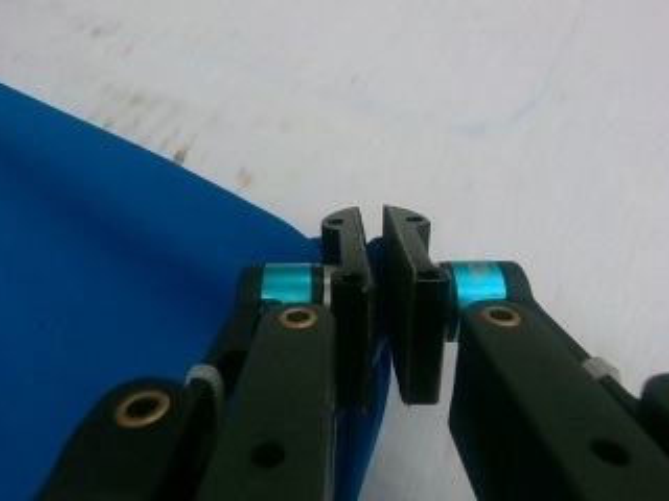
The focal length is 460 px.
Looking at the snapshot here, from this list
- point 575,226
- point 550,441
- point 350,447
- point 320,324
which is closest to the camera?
point 550,441

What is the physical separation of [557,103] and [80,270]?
0.618 feet

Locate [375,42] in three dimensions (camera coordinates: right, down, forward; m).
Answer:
(0.019, -0.099, 0.215)

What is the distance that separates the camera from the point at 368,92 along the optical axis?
0.196 meters

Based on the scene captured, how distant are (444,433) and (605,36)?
188 mm

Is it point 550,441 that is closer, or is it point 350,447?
point 550,441

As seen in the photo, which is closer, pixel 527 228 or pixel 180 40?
pixel 527 228

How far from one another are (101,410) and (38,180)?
0.477ft

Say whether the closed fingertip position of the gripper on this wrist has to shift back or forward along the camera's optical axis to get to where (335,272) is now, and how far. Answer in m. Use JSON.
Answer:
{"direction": "back", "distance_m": 0.025}

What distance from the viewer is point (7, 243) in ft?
0.528

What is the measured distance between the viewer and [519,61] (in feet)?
0.649

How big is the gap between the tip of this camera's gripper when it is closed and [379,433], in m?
0.043

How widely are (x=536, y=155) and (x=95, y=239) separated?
0.160 meters

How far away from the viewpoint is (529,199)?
0.157 meters

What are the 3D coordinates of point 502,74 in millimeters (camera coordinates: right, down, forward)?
(72, -75, 194)

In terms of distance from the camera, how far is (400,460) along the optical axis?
116 mm

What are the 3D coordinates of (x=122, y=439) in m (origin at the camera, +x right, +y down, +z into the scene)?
(-0.024, 0.021, 0.050)

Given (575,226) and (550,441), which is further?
(575,226)

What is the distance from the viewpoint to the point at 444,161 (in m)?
0.170

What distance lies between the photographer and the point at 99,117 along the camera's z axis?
8.08 inches

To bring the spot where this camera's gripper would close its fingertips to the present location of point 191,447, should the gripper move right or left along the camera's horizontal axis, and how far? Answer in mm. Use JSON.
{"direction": "left", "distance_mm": 24}

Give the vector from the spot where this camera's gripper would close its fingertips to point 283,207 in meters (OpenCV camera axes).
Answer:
(-0.025, -0.022, 0.053)

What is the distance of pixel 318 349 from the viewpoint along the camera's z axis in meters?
0.064

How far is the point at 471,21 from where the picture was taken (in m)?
0.217

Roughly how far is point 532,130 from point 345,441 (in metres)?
0.138

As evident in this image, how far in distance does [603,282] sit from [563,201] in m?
0.032

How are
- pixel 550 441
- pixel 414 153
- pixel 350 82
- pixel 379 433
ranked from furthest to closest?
pixel 350 82 > pixel 414 153 > pixel 379 433 > pixel 550 441
